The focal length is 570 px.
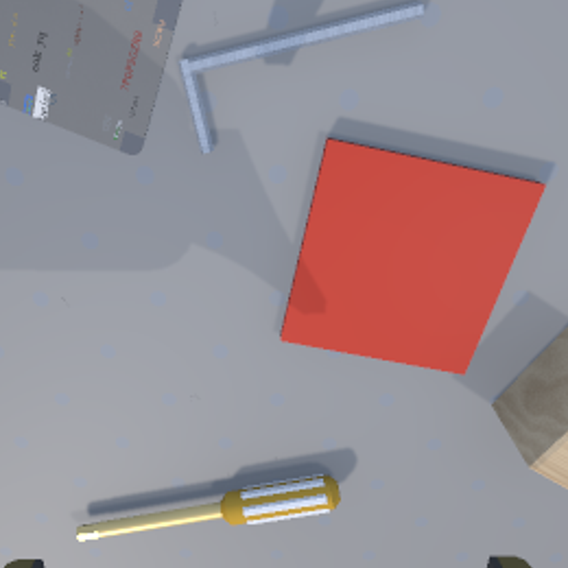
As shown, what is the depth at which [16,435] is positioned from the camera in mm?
217

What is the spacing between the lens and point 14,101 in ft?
0.570

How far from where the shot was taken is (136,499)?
0.230 meters

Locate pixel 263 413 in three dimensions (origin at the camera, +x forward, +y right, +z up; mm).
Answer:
(215, -8, -51)

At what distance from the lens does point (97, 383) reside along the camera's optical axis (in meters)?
0.209

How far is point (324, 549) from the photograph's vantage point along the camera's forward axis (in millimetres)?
241

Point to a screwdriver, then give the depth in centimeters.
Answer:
(234,507), 21.6 centimeters

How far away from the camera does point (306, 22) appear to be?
0.169 metres

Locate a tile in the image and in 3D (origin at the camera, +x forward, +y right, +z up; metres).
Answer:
(405, 256), at (0.188, 0.039, 0.007)

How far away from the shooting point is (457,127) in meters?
0.180

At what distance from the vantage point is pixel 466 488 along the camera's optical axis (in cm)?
22.9

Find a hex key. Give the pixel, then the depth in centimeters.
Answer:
(280, 46), 16.8 centimeters
